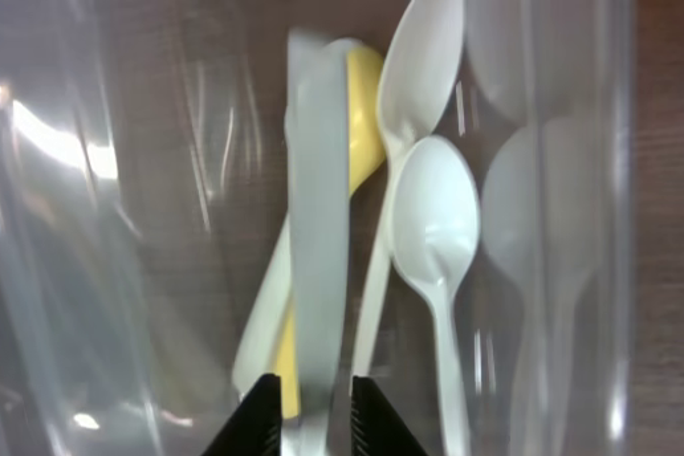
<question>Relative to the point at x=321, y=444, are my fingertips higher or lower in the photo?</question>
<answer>In the photo, the fingertips appear higher than the point at x=321, y=444.</answer>
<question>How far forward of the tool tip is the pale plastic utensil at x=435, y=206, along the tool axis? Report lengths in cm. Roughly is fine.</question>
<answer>7 centimetres along the approach axis.</answer>
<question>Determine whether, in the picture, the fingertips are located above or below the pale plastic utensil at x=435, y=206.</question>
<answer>The fingertips appear below the pale plastic utensil at x=435, y=206 in the picture.</answer>
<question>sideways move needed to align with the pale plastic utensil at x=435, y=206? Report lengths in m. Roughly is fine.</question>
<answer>That's 0.04 metres to the right.</answer>
